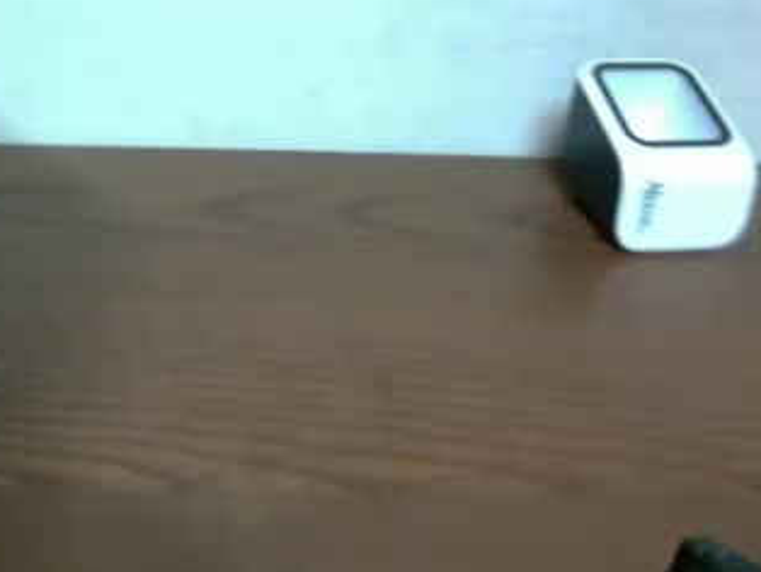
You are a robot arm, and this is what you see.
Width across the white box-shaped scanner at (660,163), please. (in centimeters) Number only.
11.7
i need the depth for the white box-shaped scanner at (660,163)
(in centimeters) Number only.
46.8
